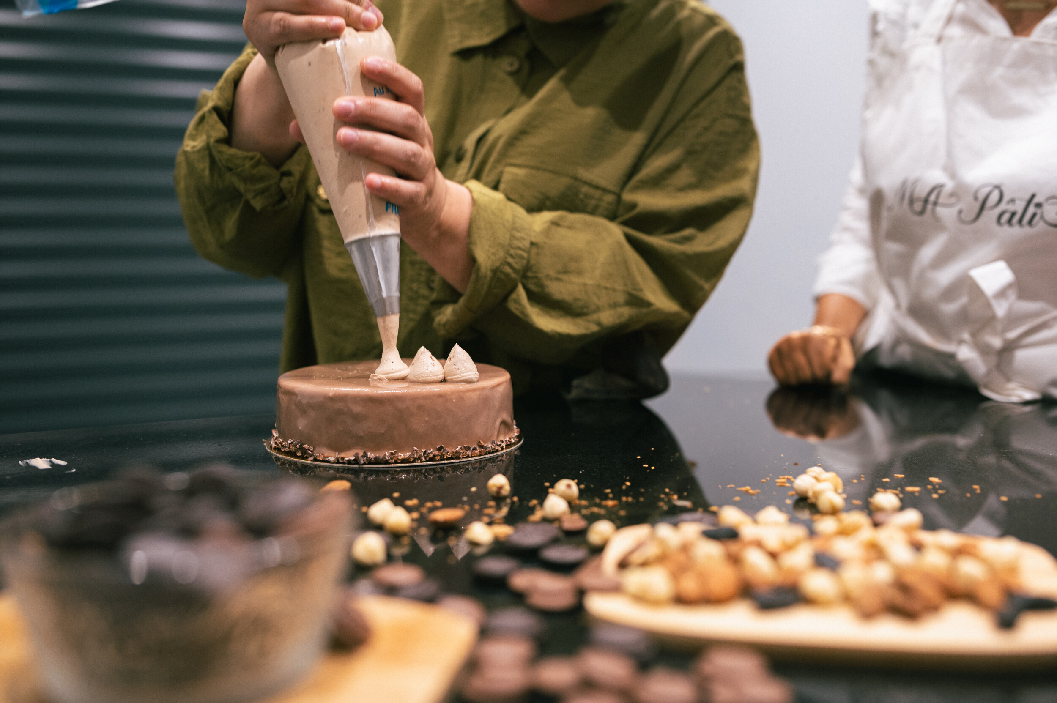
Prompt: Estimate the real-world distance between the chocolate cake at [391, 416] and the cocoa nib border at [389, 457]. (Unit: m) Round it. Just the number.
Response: 0.03

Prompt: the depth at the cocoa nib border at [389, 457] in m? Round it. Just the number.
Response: 0.83

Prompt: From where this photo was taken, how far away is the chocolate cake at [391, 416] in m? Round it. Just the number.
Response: 0.83

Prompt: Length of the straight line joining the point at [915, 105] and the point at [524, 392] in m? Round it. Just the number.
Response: 0.53

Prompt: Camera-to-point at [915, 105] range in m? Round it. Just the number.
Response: 1.21

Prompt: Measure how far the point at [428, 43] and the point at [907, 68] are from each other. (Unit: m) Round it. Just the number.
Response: 0.54

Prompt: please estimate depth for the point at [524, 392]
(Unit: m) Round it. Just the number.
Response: 1.17

